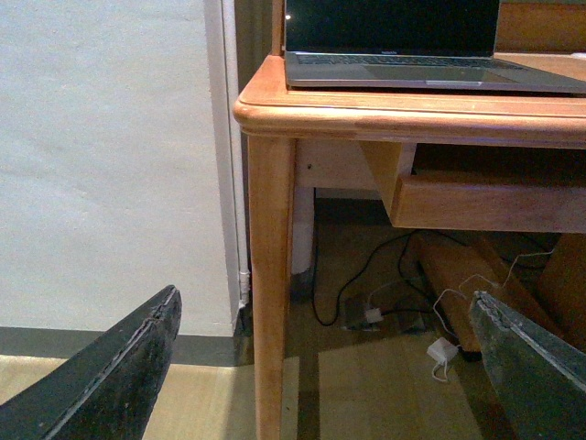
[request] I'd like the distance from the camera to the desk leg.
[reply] 0.315 m.
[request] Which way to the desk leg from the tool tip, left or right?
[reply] Left.
